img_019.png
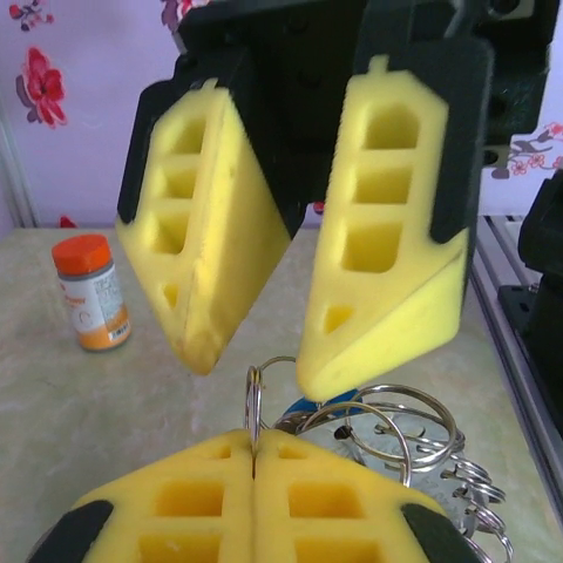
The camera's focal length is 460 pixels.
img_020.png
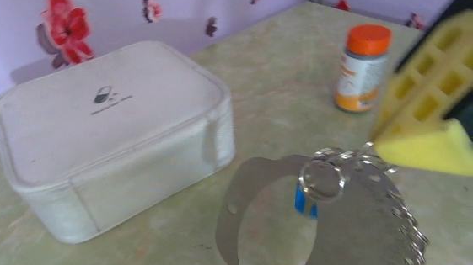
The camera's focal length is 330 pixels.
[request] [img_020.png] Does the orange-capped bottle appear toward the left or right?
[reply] right
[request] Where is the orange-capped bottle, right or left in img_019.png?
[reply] left
